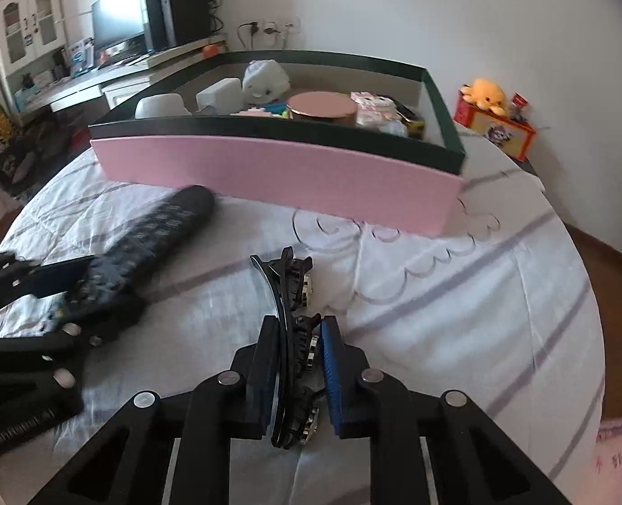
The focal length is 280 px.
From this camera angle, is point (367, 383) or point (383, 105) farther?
point (383, 105)

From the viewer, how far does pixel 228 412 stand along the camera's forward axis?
0.063 meters

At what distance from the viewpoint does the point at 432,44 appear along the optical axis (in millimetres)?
821

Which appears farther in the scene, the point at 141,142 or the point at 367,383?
the point at 141,142

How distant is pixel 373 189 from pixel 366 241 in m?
0.029

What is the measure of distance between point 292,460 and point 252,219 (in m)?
0.131

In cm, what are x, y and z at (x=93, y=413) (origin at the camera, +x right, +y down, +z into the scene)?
(-10.0, 7.5, 8.3)

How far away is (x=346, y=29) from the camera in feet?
2.886

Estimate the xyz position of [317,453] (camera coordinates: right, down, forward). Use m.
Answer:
(0.003, 0.075, 0.085)

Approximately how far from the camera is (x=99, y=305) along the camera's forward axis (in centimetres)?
10.1

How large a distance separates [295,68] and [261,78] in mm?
72

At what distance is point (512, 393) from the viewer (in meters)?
0.093

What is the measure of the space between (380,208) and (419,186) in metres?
0.027

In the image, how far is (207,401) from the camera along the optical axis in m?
0.063

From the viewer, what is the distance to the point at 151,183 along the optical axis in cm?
18.9

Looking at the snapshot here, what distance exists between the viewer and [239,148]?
149 mm

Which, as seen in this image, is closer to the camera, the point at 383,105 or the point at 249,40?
the point at 383,105
